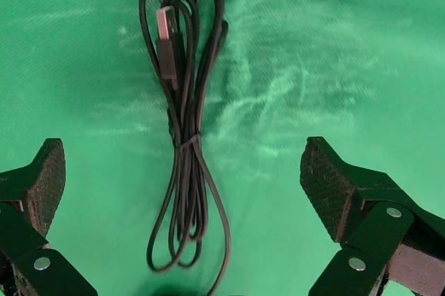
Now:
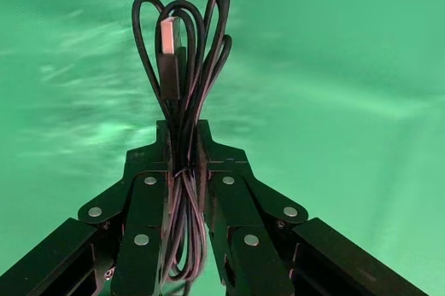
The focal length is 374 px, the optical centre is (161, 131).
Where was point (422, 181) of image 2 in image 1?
out of view
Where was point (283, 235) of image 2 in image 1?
on the gripper
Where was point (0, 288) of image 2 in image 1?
on the gripper
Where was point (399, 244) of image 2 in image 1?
out of view
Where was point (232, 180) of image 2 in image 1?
on the gripper
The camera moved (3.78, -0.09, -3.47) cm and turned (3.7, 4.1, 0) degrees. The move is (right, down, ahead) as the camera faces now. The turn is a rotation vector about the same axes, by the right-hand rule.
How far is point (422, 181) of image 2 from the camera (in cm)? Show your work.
Match in image 1: out of view, so can't triangulate
Estimated depth: about 27.3 cm
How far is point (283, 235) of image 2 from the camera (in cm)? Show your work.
Match in image 1: it moves with the camera, so can't triangulate
Estimated depth: about 9.7 cm
